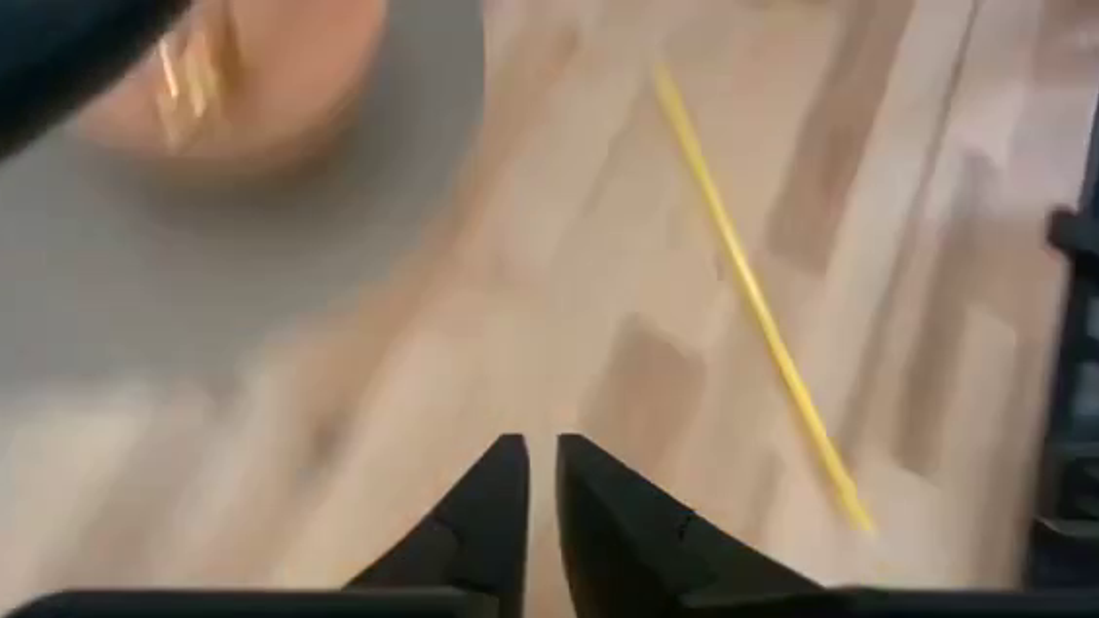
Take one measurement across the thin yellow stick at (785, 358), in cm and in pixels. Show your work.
Actual size ~ 26.8 cm
Opposite edges: (656, 70), (863, 531)
Size in the image = sqrt((863 - 656)**2 + (531 - 70)**2) = 505 px
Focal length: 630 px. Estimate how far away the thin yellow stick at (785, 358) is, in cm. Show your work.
Depth = focal length * actual size / size in the image = 630 * 26.8 / 505 = 33.4 cm
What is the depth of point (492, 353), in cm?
29.2
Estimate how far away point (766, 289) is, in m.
0.334
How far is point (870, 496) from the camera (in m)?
0.314
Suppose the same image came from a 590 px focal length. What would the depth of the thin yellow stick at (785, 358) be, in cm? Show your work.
Depth = focal length * actual size / size in the image = 590 * 26.8 / 505 = 31.3 cm
